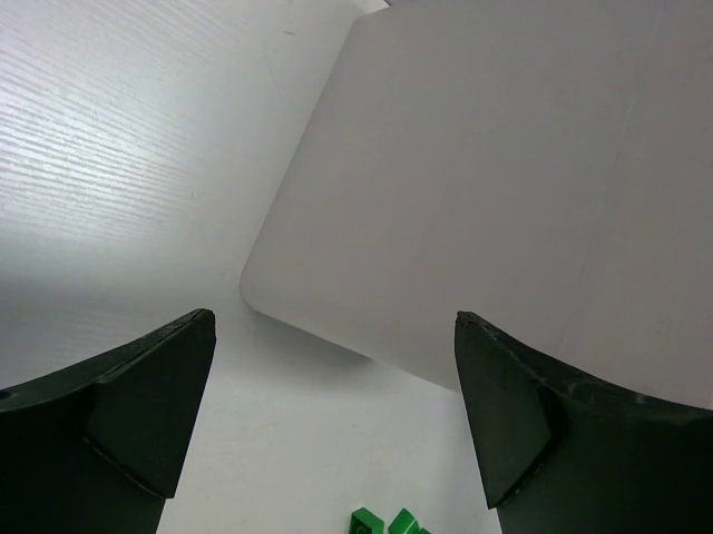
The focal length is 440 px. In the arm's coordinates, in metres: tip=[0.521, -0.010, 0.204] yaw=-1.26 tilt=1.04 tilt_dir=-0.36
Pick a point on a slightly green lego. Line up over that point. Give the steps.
Slightly green lego: pixel (362, 514)
Going straight down, the gripper lands at: (134, 269)
Error right in the picture ~ 0.216 m
Error up in the picture ~ -0.291 m
Picture right, in the arm's axes = (cos(yaw), sin(yaw)) = (cos(-1.26), sin(-1.26)) = (0.306, -0.952)
Picture up, in the arm's axes = (-sin(yaw), cos(yaw)) = (0.952, 0.306)
Move = error right * picture right + error up * picture up = 0.216 * (0.306, -0.952) + (-0.291) * (0.952, 0.306) = (-0.211, -0.295) m
Target = tip + move = (0.521, -0.010) + (-0.211, -0.295) = (0.310, -0.305) m
Length of the move = sqrt((-0.211)**2 + (-0.295)**2) = 0.363 m
Lined up already (within 0.02 m)? 0.363 >= 0.02, so no
